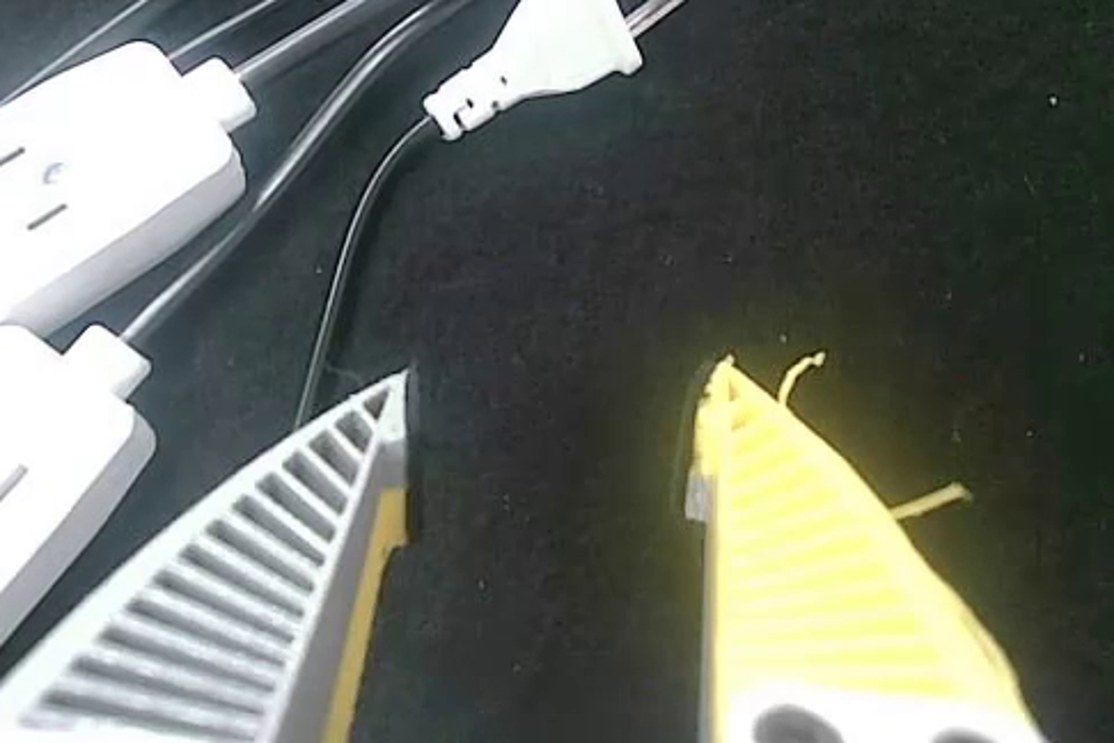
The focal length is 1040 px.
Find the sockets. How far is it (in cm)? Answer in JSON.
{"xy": [56, 180], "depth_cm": 16.4}
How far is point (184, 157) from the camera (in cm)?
16.9
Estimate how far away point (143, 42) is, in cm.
19.0
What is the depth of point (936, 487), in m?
0.181
